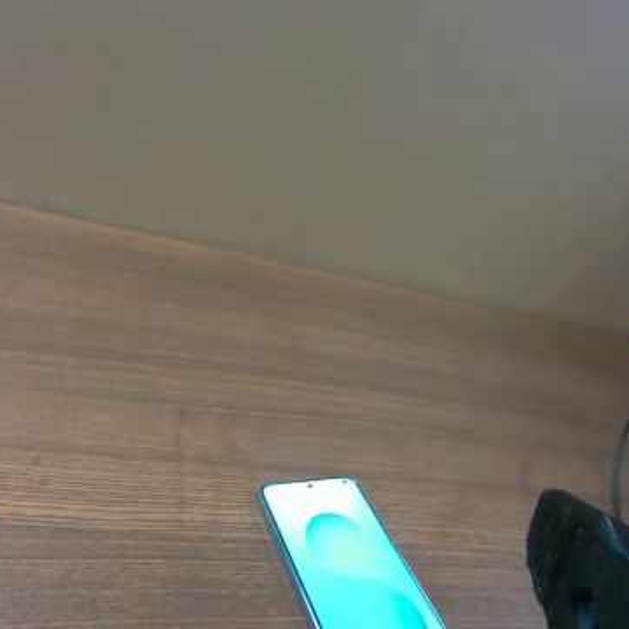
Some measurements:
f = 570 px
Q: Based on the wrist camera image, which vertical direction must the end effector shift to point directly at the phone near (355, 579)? down
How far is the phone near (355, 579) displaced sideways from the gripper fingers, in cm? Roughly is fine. 5 to the right
